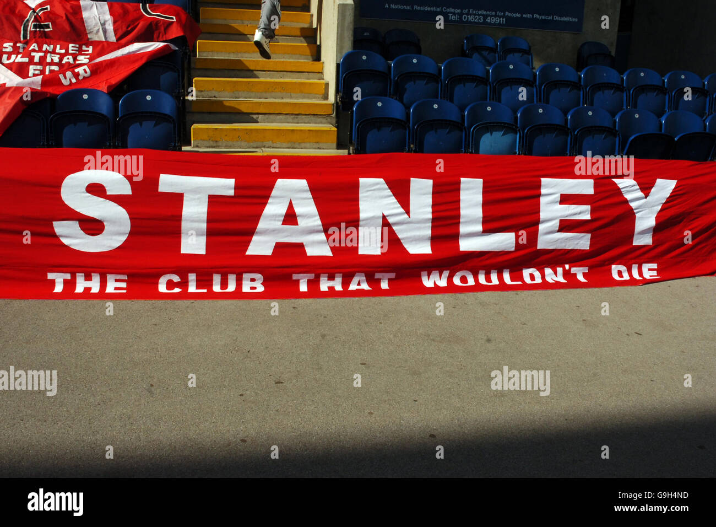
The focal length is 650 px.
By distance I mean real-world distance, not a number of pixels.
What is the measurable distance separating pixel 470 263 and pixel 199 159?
2.74 meters

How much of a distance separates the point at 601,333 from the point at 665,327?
66cm

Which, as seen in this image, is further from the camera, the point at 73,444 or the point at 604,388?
the point at 604,388

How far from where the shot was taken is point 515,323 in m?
5.33

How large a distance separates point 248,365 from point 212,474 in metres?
1.27

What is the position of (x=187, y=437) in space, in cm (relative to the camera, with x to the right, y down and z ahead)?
(-90, 92, 342)

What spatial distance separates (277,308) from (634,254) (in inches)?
149

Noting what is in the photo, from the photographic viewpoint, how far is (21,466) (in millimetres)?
3082

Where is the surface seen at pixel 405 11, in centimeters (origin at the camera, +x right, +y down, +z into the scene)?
(94, -497, 1279)

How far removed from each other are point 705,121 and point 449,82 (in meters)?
4.09

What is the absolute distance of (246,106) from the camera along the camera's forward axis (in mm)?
9680

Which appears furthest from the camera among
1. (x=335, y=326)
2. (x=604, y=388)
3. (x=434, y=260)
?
(x=434, y=260)

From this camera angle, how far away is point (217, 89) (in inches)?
393

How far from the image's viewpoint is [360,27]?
1180cm

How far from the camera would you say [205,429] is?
3506mm

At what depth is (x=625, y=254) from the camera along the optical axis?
22.0 ft

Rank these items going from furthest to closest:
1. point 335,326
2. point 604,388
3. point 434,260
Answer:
point 434,260 > point 335,326 > point 604,388

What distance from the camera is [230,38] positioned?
36.4 ft

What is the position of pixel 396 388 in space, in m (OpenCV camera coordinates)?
(0.25, 0.79, 4.09)

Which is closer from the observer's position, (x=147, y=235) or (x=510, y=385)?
(x=510, y=385)

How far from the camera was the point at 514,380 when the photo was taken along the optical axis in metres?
4.26

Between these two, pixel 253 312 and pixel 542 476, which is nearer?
pixel 542 476

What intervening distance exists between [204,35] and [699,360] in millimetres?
9427
